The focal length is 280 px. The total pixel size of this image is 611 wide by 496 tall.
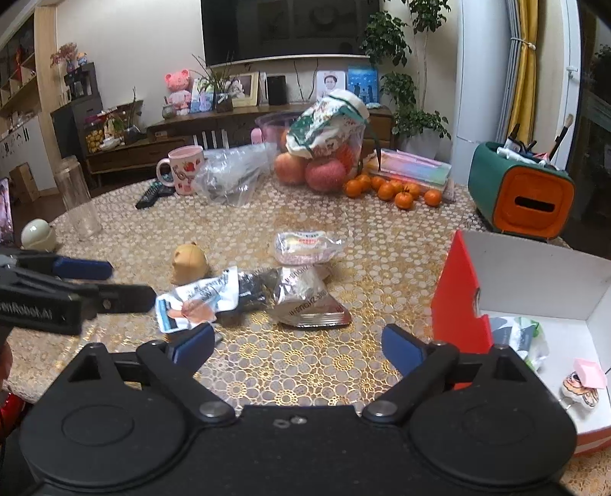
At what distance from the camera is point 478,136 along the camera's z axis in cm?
127.1

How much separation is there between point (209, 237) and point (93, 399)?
438mm

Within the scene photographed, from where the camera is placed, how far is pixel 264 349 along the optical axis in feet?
0.948

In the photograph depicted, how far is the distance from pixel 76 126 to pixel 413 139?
2.738m

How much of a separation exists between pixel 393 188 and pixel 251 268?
323 millimetres

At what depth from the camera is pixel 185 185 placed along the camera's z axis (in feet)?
1.958

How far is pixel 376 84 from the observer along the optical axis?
158.2cm

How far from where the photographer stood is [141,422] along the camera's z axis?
44 millimetres

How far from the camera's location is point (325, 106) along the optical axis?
52.4 centimetres

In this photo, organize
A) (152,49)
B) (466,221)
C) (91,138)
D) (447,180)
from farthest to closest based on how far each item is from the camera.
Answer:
(91,138) > (152,49) > (447,180) > (466,221)

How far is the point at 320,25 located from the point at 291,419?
203.5cm

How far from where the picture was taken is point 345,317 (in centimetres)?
30.7

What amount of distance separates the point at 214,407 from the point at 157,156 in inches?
87.15

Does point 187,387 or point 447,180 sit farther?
point 447,180

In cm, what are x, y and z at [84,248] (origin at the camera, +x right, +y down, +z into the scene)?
(-44.6, -2.6, 46.9)

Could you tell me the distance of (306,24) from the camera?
1.373m

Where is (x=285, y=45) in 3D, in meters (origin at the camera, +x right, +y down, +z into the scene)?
(-0.095, -1.436, 1.498)

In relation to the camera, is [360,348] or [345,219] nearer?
[360,348]

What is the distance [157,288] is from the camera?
1.212 ft

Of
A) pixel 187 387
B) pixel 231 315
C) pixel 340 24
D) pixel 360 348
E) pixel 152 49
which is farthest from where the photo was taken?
pixel 152 49

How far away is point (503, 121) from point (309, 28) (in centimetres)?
131.2

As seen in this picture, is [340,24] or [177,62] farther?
[177,62]

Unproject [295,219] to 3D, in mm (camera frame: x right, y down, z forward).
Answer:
(-7, -73, 496)
